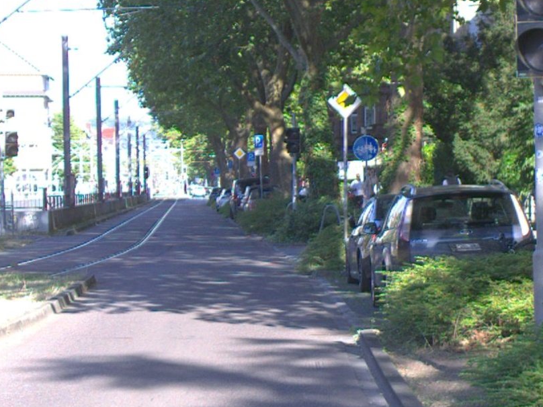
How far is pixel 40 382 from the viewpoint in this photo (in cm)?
1647

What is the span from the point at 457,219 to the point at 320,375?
8406 millimetres

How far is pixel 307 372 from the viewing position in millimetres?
17907

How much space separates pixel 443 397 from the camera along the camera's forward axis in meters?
15.3

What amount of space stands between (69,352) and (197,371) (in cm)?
185

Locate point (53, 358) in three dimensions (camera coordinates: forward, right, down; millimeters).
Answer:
(18381, -1747, 1231)

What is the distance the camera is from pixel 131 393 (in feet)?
52.5

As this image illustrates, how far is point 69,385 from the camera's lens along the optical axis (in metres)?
16.5

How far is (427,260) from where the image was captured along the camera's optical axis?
73.0ft

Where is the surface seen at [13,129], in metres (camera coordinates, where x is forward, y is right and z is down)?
(54.73, -6.16, -1.74)

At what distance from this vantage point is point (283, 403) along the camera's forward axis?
15.6 m

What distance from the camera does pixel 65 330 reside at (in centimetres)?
2198

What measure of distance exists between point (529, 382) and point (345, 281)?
65.4ft

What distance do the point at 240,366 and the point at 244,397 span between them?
2.19 metres

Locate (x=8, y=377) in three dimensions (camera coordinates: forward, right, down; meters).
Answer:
(16.86, -1.93, 1.27)

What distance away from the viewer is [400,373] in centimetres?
1775

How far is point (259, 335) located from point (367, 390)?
18.0ft
